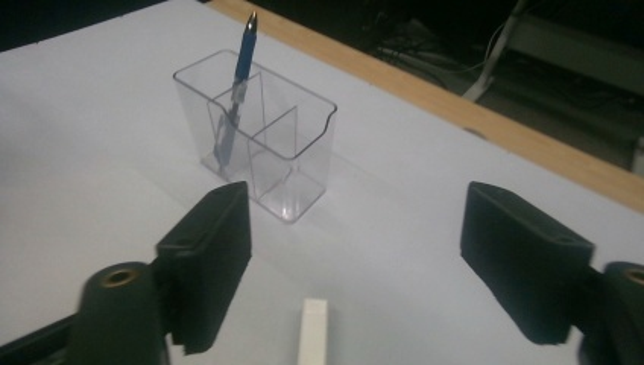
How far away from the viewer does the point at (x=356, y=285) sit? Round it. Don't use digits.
twenty-seven centimetres
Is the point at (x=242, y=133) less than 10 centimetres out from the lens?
nope
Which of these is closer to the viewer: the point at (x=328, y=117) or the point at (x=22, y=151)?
the point at (x=328, y=117)
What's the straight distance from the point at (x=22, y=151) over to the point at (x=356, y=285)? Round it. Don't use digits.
thirty-six centimetres
